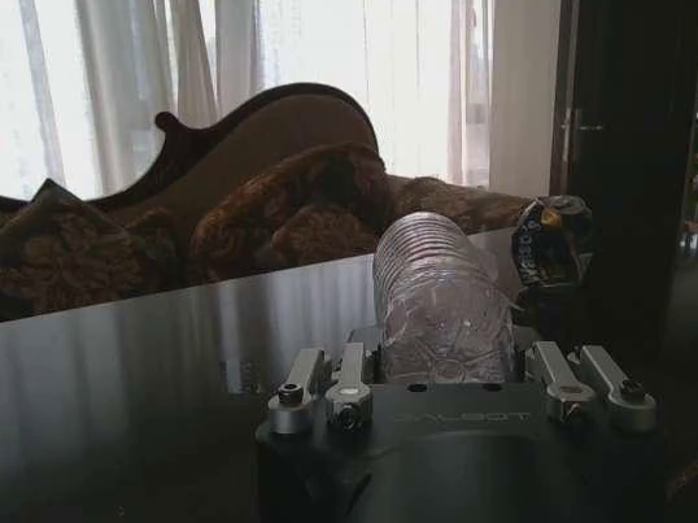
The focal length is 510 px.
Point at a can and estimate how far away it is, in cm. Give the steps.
Position in the image: (549, 242)
Edges: (552, 196), (552, 288)
Size in pixels = 288 - 196 = 92 px
Real size: about 9.8 cm
Depth = focal length * real size / size in pixels = 510 * 9.8 / 92 = 54.3 cm
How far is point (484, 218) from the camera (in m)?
1.464
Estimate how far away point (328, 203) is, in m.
1.635
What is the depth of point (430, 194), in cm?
172.1
